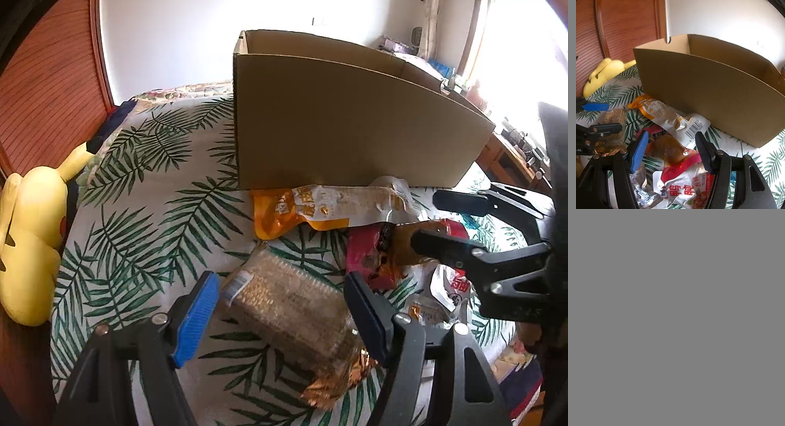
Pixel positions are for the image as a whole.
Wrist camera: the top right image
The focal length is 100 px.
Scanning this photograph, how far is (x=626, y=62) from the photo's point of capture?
775 mm

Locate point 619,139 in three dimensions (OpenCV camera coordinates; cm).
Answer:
(-9.6, 5.7, 13.0)

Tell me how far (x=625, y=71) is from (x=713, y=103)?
0.354m

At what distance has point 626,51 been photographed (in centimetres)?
72.0

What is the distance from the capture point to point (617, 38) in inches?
22.71

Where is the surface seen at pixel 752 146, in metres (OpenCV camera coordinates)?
(0.149, 0.083, 0.150)

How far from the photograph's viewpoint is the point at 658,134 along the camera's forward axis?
0.154 meters

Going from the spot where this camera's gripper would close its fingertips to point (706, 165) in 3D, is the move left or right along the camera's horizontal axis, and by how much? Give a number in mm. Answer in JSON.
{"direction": "right", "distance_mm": 34}

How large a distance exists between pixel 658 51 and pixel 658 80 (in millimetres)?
59

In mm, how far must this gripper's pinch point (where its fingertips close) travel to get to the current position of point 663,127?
30

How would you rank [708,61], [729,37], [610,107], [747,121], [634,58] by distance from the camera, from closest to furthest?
[708,61] → [747,121] → [610,107] → [634,58] → [729,37]

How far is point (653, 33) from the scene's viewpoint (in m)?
0.899

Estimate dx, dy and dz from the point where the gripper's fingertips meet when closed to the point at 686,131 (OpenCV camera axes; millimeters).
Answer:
(20, 1, 16)

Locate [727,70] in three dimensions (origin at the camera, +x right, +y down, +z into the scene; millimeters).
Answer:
(53, -38, 97)

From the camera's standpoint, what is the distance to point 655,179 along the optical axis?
0.106m

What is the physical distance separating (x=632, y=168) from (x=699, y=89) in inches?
4.95

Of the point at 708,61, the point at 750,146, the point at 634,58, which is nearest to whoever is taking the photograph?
the point at 708,61

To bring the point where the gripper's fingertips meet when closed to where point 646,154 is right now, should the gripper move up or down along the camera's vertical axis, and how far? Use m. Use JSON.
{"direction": "down", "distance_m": 0.044}

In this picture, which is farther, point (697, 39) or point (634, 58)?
point (634, 58)

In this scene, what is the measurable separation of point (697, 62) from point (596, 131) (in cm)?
15.6

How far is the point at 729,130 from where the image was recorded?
0.163 meters

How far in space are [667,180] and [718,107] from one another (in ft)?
0.396

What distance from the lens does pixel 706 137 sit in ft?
0.552

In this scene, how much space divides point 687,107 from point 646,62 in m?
0.115

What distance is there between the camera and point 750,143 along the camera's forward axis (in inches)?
5.84

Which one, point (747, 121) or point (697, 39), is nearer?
point (747, 121)
